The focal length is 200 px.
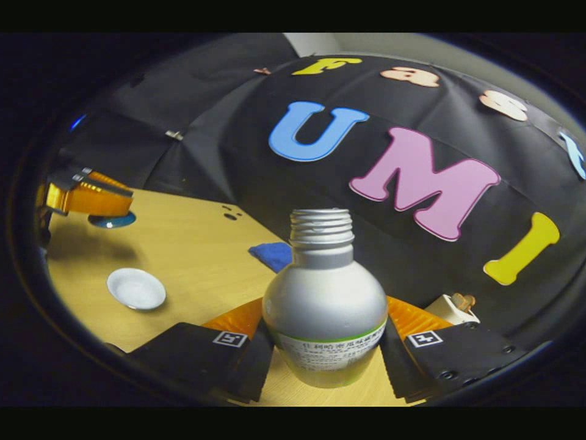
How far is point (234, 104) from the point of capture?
2.475 ft

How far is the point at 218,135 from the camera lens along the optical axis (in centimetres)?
81.7

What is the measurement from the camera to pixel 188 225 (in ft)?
1.474

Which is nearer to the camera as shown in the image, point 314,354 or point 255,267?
point 314,354

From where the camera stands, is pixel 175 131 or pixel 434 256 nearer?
pixel 434 256

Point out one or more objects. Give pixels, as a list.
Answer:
- teacup [136,288]
- water bottle [325,318]

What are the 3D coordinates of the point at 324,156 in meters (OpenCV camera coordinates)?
(0.103, -0.252, 0.662)

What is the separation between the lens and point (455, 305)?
1.224ft

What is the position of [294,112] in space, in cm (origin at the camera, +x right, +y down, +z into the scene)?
(-1.0, -50.5, 71.9)

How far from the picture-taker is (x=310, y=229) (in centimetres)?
9.0

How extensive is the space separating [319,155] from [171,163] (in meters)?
0.788

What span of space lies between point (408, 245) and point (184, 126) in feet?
3.760

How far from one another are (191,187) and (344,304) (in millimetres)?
1028

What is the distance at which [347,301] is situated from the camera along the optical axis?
0.080 meters

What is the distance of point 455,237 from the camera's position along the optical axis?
0.420 metres

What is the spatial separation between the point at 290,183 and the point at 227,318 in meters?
0.672

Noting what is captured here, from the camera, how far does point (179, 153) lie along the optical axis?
0.874 metres
